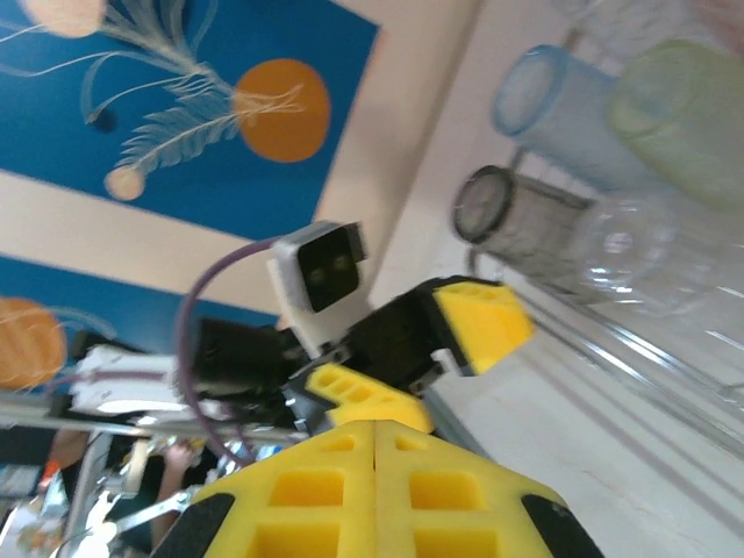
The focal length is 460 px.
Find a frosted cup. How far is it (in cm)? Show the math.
Location: (675, 109)
Edge pixels: (675, 41), (675, 184)
Size in pixels = 184 - 41 = 143 px
Physical size ≈ 8.1 cm
Distance from the camera = focal length · physical size / size in pixels = 460 · 8.1 / 143 = 26.1 cm
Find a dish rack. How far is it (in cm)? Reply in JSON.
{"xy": [688, 372], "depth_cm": 33.1}
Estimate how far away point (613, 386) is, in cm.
38.3
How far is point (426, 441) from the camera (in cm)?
8.0
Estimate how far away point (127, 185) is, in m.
0.705
